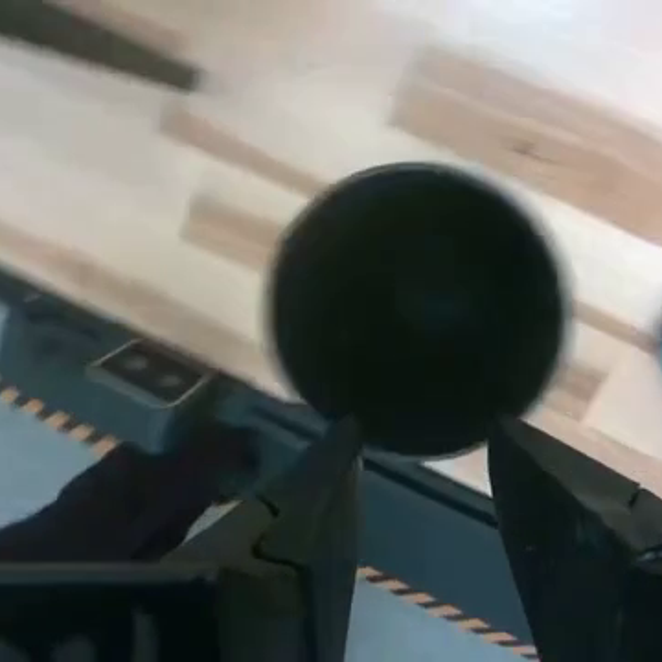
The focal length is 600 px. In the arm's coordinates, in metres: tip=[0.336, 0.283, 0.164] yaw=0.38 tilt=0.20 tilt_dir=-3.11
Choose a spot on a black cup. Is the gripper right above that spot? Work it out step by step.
Black cup: pixel (416, 370)
Going straight down, the gripper lands at: (443, 352)
Error right in the picture ≈ -0.007 m
Error up in the picture ≈ -0.006 m
Picture right, in the arm's axes = (cos(yaw), sin(yaw)) = (cos(0.38), sin(0.38)) = (0.929, 0.371)
Picture up, in the arm's axes = (-sin(yaw), cos(yaw)) = (-0.371, 0.929)
Move = error right × picture right + error up × picture up = -0.007 × (0.929, 0.371) + (-0.006) × (-0.371, 0.929) = (-0.004, -0.008) m
New position = tip + move = (0.336, 0.283) + (-0.004, -0.008) = (0.332, 0.275) m
Length of the move = √((-0.004)² + (-0.008)²) = 0.009 m
Lined up (within 0.02 m)? 0.009 < 0.02, so yes
